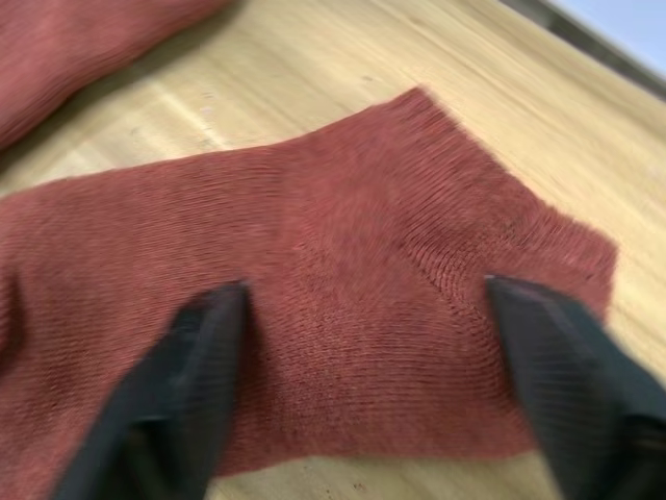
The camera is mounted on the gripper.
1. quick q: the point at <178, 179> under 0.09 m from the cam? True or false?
False
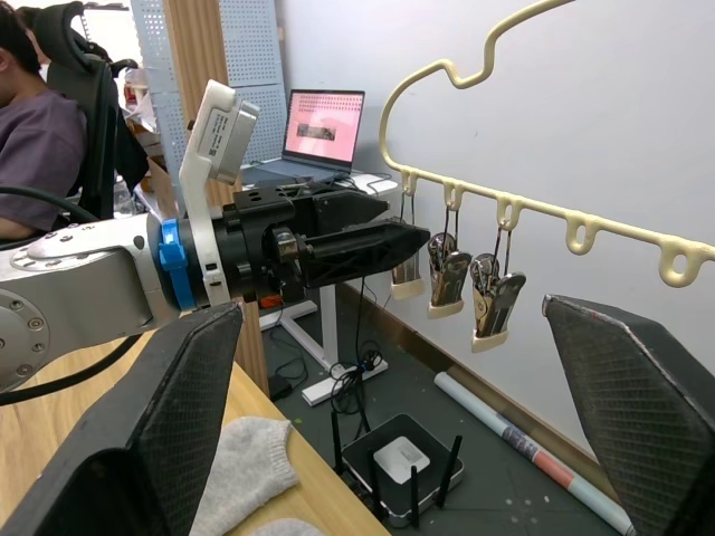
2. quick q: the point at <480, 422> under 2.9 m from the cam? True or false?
True
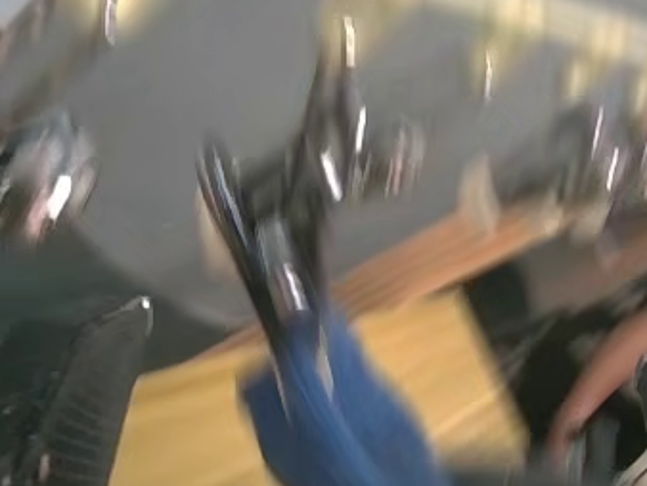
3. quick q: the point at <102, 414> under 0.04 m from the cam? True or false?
False
